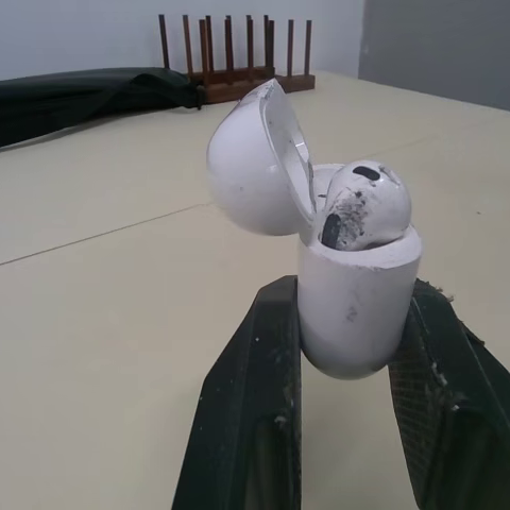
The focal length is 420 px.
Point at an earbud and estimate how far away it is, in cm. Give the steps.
Position in the image: (368, 204)
Edges: (325, 205), (410, 205)
Size in pixels = 410 − 325 = 85 px
True size ≈ 1.4 cm
Distance = focal length × true size ÷ size in pixels = 420 × 1.4 ÷ 85 = 6.9 cm
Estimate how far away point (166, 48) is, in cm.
57.1
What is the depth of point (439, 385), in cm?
6.1
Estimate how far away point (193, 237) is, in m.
0.24
